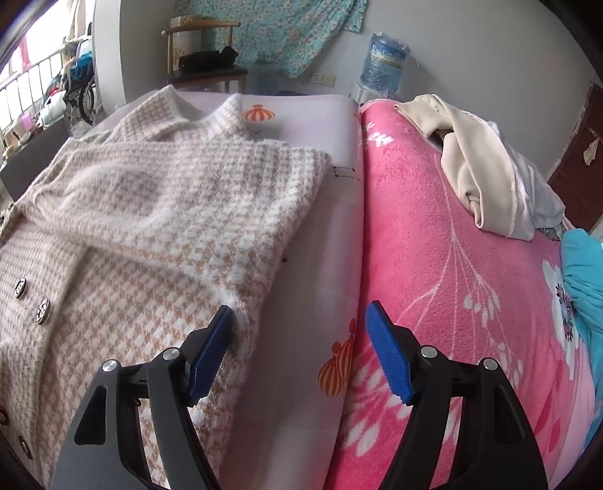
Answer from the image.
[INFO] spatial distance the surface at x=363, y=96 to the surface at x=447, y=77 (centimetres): 72.6
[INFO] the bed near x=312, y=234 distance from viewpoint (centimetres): 19.4
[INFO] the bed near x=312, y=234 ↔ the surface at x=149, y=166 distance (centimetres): 19.1
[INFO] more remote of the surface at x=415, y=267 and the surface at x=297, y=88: surface at x=297, y=88
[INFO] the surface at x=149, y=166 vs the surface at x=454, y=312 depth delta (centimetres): 5.2
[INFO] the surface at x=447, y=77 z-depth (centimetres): 105.1
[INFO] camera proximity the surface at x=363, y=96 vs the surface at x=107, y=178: surface at x=107, y=178
